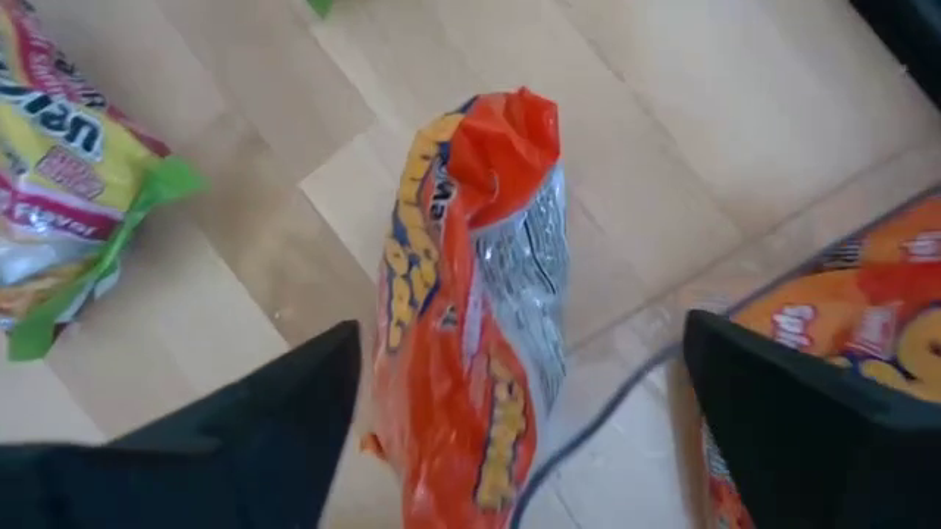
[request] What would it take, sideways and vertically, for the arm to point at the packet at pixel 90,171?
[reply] 14.2 cm left, 2.9 cm up
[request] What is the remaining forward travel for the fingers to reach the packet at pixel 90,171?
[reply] 6.9 cm
